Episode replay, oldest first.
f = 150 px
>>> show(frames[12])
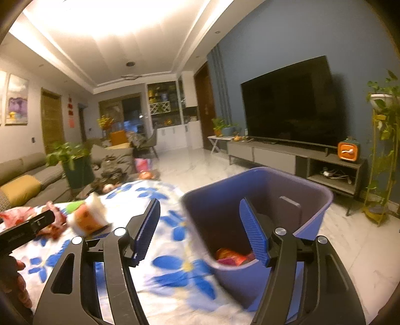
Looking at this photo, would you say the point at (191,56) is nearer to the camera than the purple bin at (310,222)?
no
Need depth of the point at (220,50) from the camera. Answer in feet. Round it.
8 feet
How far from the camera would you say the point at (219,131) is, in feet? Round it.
9 feet
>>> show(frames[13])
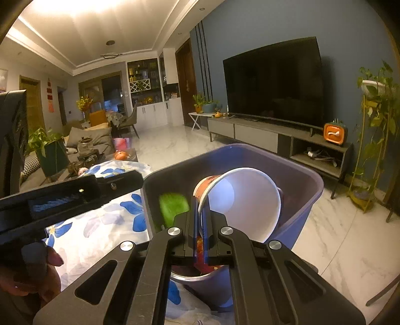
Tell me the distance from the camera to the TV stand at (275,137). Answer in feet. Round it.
4 feet
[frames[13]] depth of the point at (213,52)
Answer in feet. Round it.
7 feet
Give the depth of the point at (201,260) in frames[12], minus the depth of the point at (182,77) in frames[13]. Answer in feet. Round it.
-12 feet
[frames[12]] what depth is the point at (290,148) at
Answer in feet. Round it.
5 feet
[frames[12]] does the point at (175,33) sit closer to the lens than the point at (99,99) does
yes
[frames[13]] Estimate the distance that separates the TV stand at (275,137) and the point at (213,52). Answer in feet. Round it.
7 feet
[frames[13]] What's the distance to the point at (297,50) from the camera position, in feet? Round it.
3 feet
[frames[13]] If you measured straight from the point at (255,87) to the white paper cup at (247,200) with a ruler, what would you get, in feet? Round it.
6 feet
